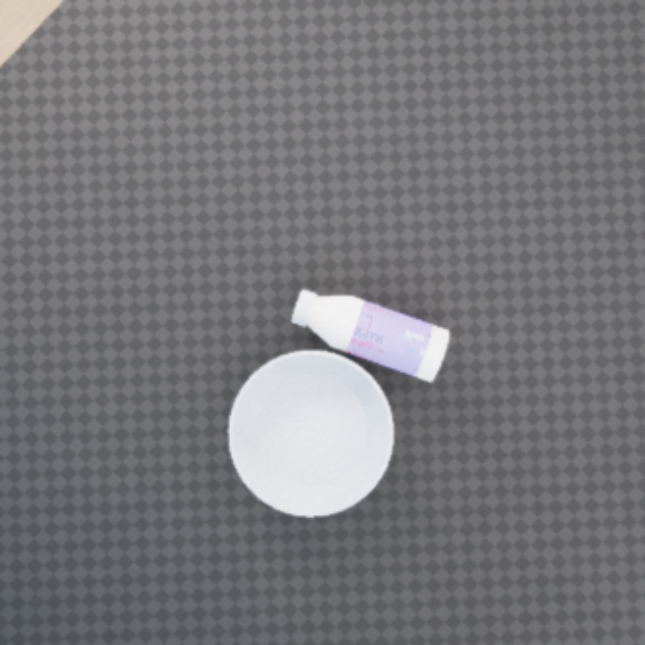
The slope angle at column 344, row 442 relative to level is 0°.
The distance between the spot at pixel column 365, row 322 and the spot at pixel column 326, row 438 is 116 mm.
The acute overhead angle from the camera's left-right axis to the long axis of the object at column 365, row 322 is 20°.
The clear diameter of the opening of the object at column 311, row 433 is 135 mm.
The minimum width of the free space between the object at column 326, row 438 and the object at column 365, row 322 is 8 mm.
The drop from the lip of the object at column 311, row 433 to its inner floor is 33 mm.
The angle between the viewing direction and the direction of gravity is 2°.
